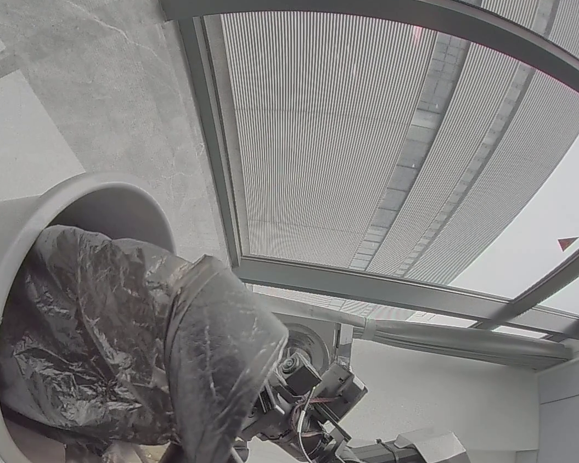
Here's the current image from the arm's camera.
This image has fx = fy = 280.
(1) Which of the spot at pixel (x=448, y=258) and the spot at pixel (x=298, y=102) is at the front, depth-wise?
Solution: spot at pixel (x=298, y=102)
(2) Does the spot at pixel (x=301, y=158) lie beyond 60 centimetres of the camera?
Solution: yes
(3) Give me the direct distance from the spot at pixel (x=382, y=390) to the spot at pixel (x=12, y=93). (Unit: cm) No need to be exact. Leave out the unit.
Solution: 228
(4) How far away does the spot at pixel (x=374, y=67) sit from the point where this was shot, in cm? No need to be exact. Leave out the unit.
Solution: 82
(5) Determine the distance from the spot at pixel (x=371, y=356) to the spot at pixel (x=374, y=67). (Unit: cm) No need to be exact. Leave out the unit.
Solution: 178
